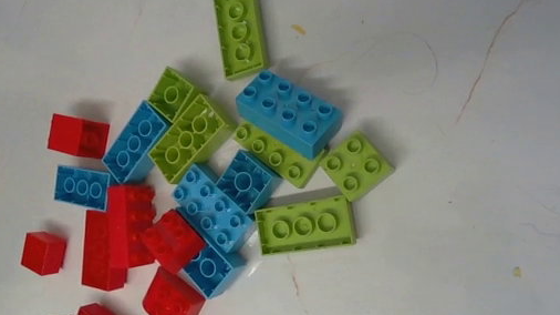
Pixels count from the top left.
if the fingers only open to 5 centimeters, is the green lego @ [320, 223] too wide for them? No.
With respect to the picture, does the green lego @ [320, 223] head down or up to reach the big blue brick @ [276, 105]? Up.
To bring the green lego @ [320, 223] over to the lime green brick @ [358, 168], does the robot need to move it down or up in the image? Up.
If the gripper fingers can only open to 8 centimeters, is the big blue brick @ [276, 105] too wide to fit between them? No.
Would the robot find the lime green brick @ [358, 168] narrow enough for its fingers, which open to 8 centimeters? Yes.
